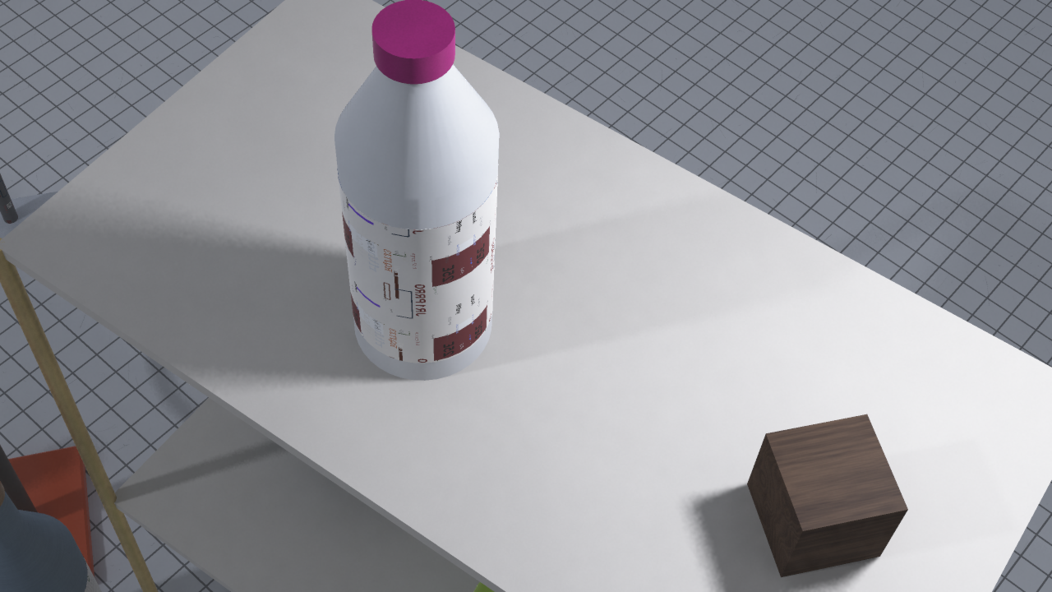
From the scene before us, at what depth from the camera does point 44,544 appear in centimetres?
93.6

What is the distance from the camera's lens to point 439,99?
1.684 feet

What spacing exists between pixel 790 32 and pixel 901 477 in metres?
1.020

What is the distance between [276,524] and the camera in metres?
0.886

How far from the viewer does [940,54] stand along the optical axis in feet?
5.075

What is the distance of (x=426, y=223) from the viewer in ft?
1.776

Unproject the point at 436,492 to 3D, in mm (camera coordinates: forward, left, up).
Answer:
(604, 39, -85)

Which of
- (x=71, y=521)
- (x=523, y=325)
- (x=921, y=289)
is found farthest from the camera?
(x=921, y=289)

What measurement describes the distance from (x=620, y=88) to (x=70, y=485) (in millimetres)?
698

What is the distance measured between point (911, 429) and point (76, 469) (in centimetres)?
79.9

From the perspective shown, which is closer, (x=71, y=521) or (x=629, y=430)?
(x=629, y=430)

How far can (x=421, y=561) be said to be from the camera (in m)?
0.875

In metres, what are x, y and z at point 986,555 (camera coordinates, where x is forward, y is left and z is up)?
(0.598, -0.198, -0.112)

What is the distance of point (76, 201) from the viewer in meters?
0.688

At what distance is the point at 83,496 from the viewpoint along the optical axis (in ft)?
3.870

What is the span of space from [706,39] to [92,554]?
84.7 cm

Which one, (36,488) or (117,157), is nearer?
(117,157)

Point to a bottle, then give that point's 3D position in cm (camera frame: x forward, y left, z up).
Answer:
(418, 200), at (52.9, 4.1, 3.6)
